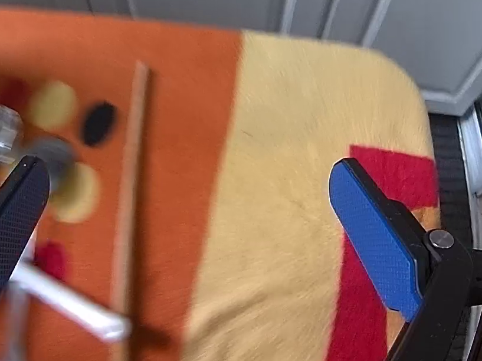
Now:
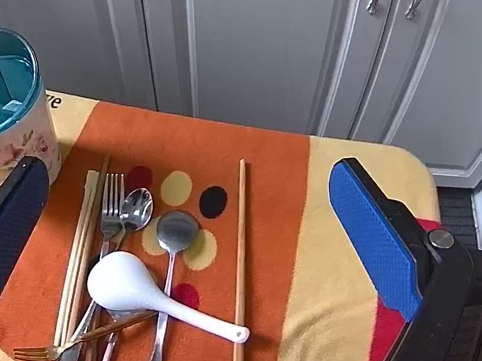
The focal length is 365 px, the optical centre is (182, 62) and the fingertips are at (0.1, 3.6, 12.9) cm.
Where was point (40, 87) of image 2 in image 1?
out of view
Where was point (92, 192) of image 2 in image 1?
out of view
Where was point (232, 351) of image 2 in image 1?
[111, 349]
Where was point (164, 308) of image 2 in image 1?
[16, 278]
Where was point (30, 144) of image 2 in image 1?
out of view
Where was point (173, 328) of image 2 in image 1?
[33, 306]
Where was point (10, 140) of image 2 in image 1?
out of view
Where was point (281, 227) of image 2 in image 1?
[190, 162]
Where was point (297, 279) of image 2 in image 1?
[211, 243]
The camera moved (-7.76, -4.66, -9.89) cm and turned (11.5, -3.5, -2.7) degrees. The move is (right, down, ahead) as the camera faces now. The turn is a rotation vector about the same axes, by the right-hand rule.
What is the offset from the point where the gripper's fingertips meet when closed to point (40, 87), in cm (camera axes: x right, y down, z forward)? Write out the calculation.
Match in image 1: out of view, so can't triangulate
Depth ≈ 31.2 cm
Right of the camera ≈ -12.9 cm
Down from the camera ≈ 2.3 cm
From the fingertips = (right, down, depth) − fingertips = (-12.9, 2.3, 31.2) − (0.1, 3.6, 12.9) = (-13.0, -1.3, 18.3) cm
Between the fingers? no
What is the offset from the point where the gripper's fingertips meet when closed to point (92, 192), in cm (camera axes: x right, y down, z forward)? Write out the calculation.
Match in image 1: out of view, so can't triangulate
Depth ≈ 34.5 cm
Right of the camera ≈ -9.1 cm
Down from the camera ≈ 13.2 cm
From the fingertips = (right, down, depth) − fingertips = (-9.1, 13.2, 34.5) − (0.1, 3.6, 12.9) = (-9.2, 9.6, 21.6) cm
Between the fingers? no
